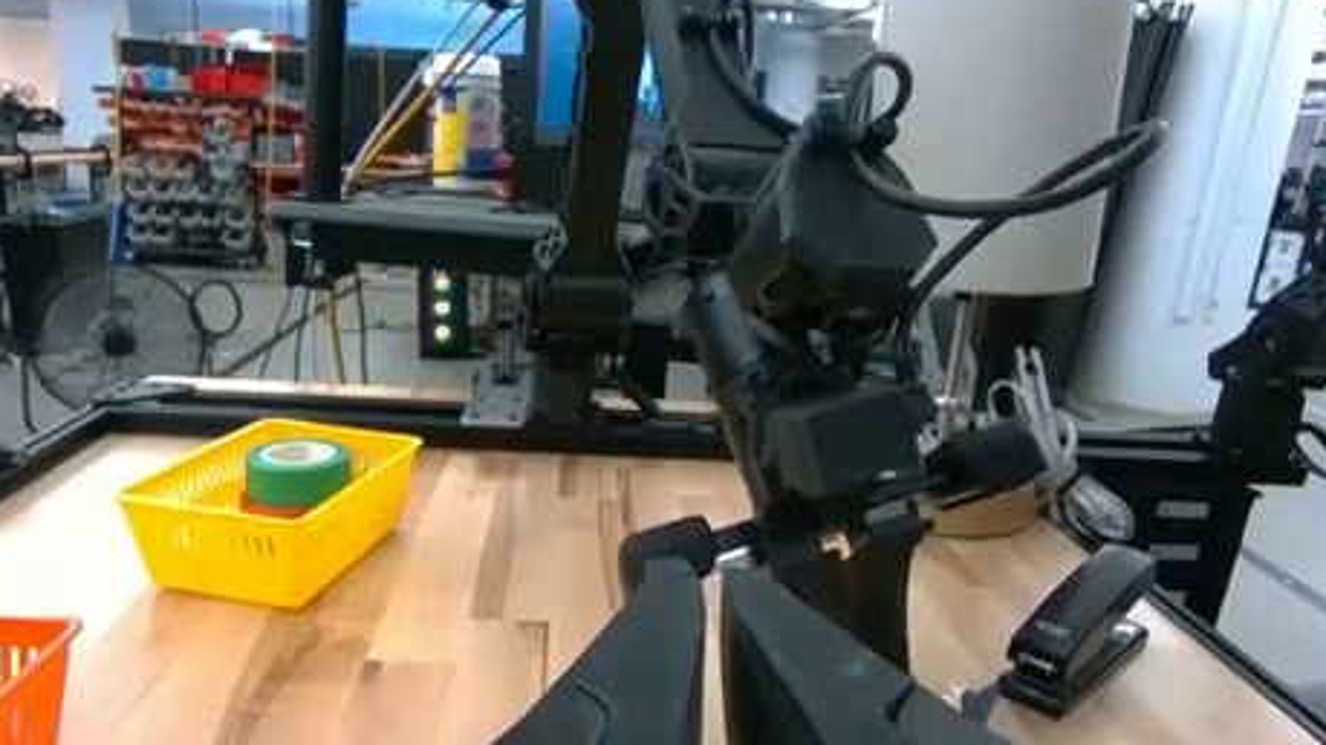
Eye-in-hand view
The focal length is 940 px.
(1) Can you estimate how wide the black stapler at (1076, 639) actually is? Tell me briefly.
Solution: Approximately 5.0 cm.
